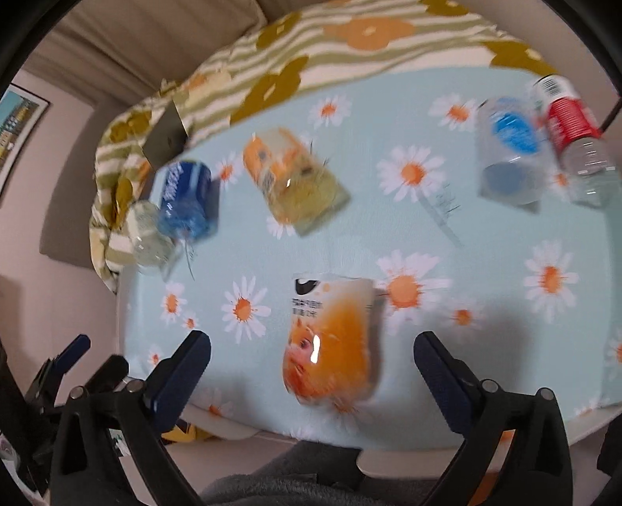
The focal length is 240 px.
Q1. What's the depth to the orange cup at (333, 343)? (in cm) Just the number.
A1. 13.6

Q2. How far away from the viewer does the point at (372, 441) sit? (in cm) Just the number.
A2. 15.0

Q3. Compute the depth of the point at (461, 117) in camera coordinates. (in cm) Just the number.
A3. 18.4

Q4. Need to know the nearer one: the point at (153, 291) or the point at (464, 101).
A4. point at (464, 101)

